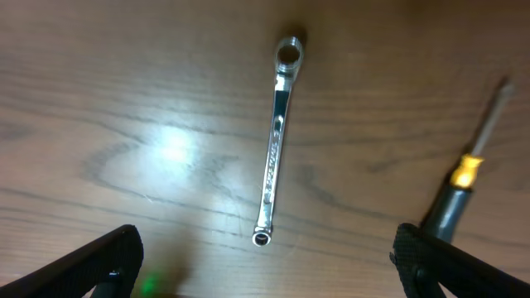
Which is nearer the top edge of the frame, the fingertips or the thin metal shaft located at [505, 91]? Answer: the thin metal shaft located at [505, 91]
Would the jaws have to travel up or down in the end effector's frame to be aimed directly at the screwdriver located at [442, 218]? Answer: down
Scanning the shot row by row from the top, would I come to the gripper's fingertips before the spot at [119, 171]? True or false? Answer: false
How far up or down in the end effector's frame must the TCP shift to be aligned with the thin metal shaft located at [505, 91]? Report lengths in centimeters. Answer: 3.2 cm up
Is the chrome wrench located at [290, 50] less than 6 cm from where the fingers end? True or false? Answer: false
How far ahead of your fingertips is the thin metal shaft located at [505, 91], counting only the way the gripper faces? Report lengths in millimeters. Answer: ~105 mm
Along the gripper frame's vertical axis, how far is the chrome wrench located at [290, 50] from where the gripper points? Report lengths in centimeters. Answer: 5.7 cm up
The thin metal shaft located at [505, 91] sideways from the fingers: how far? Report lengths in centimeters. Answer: 16.0 cm right
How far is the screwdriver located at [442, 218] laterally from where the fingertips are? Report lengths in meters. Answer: 0.136 m right
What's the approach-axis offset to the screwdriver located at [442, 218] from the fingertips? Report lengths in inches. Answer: ~3.6 in
